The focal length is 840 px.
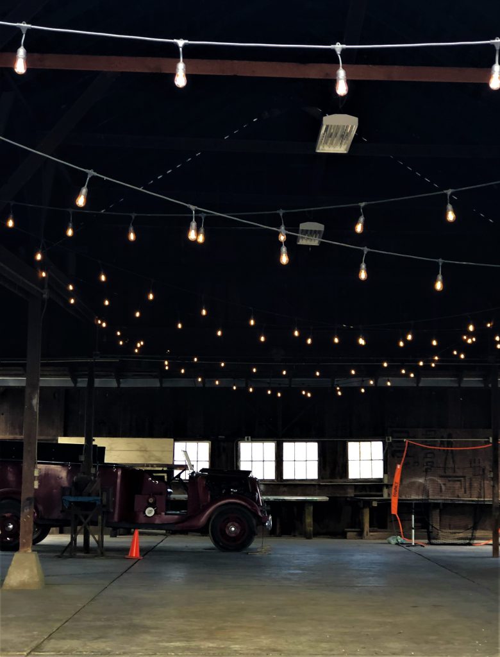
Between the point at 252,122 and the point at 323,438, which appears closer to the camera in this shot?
the point at 252,122

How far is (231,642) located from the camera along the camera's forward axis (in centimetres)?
752

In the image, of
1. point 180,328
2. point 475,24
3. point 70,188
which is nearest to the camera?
point 475,24

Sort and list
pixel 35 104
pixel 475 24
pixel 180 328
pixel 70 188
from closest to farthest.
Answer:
pixel 475 24 < pixel 35 104 < pixel 70 188 < pixel 180 328

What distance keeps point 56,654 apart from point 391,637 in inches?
119

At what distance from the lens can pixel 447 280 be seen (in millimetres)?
17078

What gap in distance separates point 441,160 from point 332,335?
897cm

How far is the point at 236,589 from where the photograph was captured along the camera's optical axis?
10961 millimetres

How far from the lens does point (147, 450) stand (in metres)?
23.8

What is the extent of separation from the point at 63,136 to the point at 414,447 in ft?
53.2

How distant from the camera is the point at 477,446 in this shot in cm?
2272

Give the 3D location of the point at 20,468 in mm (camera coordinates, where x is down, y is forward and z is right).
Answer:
(2729, 16438, -4498)

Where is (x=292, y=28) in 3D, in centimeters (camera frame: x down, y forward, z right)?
(-337, 945, 48)

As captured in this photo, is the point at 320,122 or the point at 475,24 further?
the point at 320,122

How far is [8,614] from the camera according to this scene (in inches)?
344

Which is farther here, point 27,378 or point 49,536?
point 49,536

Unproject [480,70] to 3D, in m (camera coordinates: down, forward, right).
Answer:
(-2.38, 7.76, 2.13)

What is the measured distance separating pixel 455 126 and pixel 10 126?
18.6 ft

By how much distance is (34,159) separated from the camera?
9930mm

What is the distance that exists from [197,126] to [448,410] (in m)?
14.5

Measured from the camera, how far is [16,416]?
23.7 m

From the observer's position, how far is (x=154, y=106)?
35.3 ft

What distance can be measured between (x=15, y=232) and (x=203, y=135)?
3976mm
